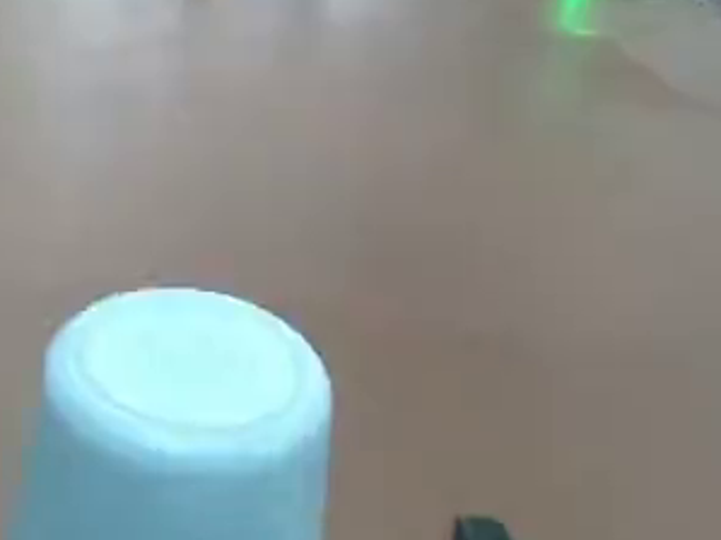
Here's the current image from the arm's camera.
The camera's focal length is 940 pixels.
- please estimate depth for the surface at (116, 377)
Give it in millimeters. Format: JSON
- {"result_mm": 167}
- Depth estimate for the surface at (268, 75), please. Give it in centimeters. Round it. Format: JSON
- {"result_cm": 61}
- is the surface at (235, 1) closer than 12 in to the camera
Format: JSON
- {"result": false}
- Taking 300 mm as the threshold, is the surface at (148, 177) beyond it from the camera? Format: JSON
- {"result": true}
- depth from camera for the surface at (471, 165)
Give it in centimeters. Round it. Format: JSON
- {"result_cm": 54}
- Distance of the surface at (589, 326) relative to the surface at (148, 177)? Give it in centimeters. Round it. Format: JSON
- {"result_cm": 21}
